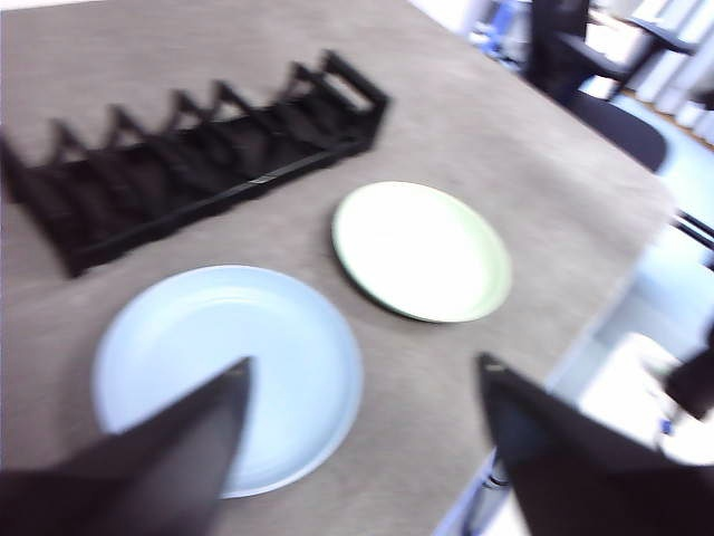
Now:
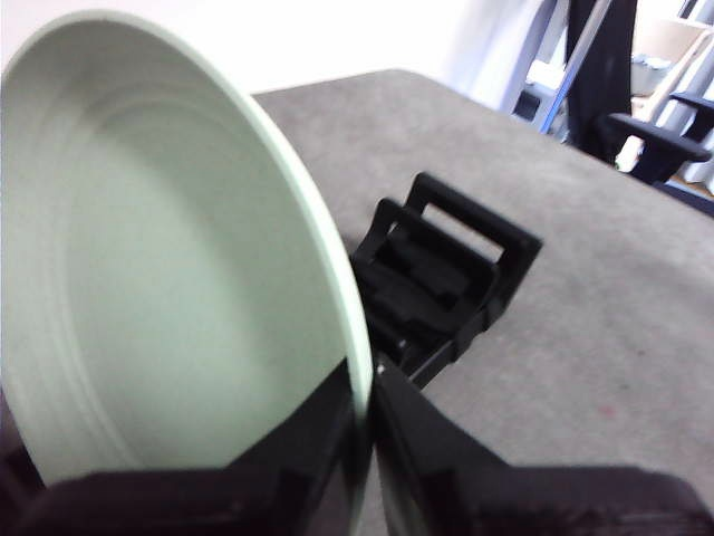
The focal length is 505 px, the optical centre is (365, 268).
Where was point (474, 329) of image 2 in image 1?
[347, 152]
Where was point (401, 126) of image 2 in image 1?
[343, 20]
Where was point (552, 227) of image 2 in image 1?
[435, 105]
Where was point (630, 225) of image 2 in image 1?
[498, 111]
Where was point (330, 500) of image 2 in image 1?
on the gripper
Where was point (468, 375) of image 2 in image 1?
[336, 175]
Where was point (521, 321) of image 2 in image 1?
[384, 155]
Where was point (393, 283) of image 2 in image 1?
[300, 119]
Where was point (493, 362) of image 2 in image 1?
[355, 172]
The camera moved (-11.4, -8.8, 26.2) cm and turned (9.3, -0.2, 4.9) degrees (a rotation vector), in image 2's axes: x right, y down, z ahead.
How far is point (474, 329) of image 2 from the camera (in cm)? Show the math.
In image 1: (347, 152)
Lens distortion: small
Corrected for the turn = (347, 152) rotated by (-9.3, 0.2, -4.9) degrees = (343, 238)
Disparity in x = 343 - 474 = -131 px
Pixels from centre = 343 - 365 = -22 px
Depth = (focal length * move right - pixels from centre * move ahead) / disparity = (505 * (-11.4) - (-22) * 26.2) / (-131) = (-5757 - (-576.4)) / (-131) = -5180.6 / (-131) = 39.5 cm
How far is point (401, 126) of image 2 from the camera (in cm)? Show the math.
In image 1: (343, 20)
Lens distortion: small
Corrected for the turn = (343, 20) rotated by (-9.3, 0.2, -4.9) degrees = (330, 117)
Disparity in x = 330 - 401 = -71 px
Pixels from centre = 330 - 365 = -35 px
Depth = (focal length * move right - pixels from centre * move ahead) / disparity = (505 * (-11.4) - (-35) * 26.2) / (-71) = (-5757 - (-917)) / (-71) = -4840 / (-71) = 68.2 cm
